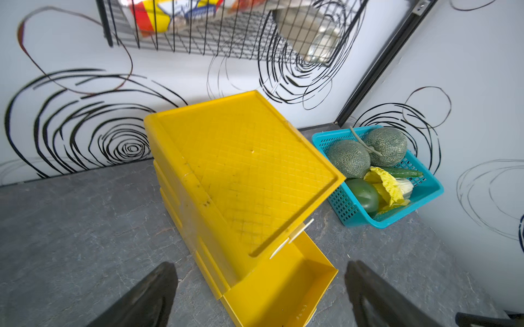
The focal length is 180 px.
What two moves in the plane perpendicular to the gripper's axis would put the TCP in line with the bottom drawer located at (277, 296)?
right by 3 centimetres, down by 28 centimetres
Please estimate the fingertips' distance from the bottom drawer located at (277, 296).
roughly 31 centimetres
